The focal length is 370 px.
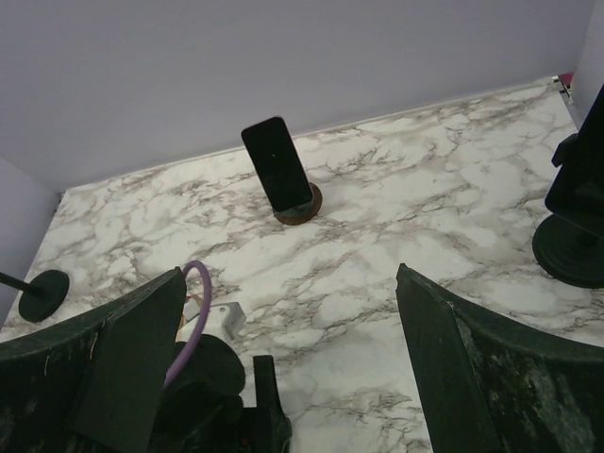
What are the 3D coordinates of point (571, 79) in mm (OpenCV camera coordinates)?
(464, -259, 637)

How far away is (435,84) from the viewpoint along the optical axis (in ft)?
2.203

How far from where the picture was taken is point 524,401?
0.062 m

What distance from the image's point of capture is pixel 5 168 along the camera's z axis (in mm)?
862

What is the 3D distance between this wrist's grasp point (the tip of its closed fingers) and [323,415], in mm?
399

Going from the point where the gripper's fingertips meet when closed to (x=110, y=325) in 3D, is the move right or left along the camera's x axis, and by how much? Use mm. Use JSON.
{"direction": "left", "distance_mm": 43}

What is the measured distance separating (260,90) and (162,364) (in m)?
0.646

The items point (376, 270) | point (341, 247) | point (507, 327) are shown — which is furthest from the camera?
point (341, 247)

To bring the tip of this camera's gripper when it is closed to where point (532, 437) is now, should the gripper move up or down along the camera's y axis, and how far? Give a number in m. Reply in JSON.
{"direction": "down", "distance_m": 0.017}

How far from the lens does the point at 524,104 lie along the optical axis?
63.0cm

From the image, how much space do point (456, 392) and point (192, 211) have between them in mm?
720

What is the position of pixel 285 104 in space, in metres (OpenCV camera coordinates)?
(-0.037, -0.241, 0.719)

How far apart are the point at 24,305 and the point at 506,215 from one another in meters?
0.914

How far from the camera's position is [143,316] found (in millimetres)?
112

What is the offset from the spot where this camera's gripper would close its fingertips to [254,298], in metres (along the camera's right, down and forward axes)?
(-0.075, 0.094, 0.453)

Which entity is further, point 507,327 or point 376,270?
point 376,270

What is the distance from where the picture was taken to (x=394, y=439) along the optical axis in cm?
44.0

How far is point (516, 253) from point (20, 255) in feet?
3.365

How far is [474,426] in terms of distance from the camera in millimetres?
81

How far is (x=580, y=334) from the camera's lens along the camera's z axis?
0.434 meters

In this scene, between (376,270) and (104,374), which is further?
(376,270)

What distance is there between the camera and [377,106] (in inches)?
28.17

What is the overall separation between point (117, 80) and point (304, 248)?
0.470 meters

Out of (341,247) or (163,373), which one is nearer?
(163,373)

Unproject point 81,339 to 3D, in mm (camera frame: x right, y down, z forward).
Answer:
(-50, 25, 82)

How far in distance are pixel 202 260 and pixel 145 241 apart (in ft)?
0.524

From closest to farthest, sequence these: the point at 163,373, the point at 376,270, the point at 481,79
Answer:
1. the point at 163,373
2. the point at 376,270
3. the point at 481,79
